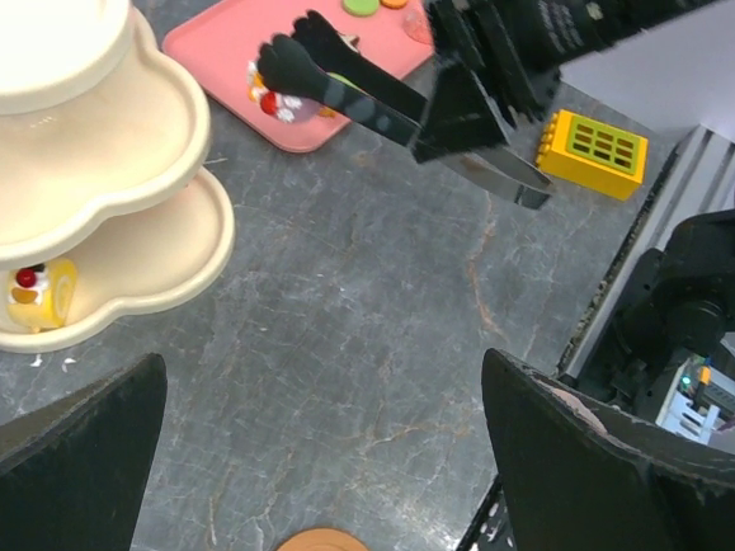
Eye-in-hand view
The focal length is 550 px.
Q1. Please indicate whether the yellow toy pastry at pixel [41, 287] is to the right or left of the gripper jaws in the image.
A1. Left

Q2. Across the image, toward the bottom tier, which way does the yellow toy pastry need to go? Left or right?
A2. Right

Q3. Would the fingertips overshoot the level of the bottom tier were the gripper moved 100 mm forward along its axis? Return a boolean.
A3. False

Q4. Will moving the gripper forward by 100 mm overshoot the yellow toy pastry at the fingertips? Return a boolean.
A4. False

